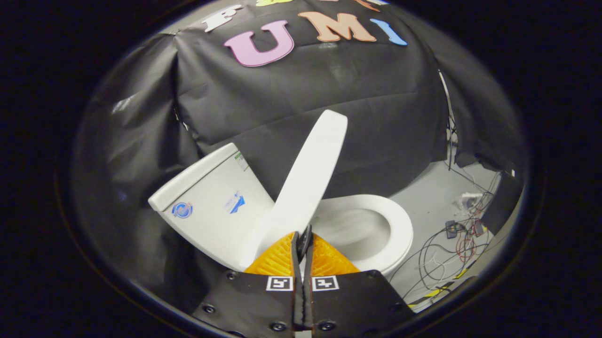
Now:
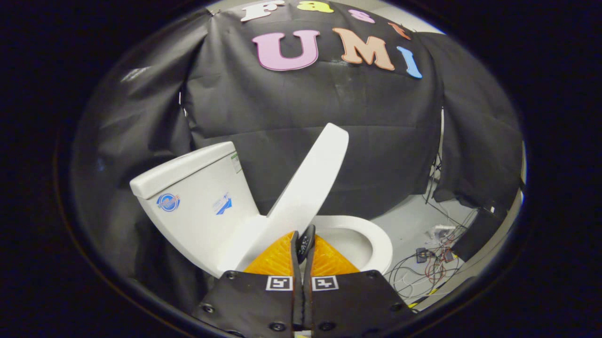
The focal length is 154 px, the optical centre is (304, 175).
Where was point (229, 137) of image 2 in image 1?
[232, 138]
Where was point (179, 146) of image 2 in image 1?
[189, 158]
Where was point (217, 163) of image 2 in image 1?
[222, 165]
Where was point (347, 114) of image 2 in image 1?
[342, 91]
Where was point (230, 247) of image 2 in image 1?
[252, 242]
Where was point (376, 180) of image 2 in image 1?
[392, 154]
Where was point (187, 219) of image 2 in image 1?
[203, 222]
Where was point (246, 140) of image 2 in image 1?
[249, 137]
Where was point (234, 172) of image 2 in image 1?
[241, 170]
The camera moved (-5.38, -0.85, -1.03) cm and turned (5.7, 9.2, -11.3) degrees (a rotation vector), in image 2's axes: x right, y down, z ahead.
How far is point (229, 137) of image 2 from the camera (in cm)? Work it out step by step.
Same point in image 1: (232, 138)
Lens distortion: too large to triangulate
Depth by eye ≈ 60.9 cm
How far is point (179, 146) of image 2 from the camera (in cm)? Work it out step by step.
Same point in image 1: (189, 158)
Lens distortion: too large to triangulate
Depth by eye ≈ 46.0 cm
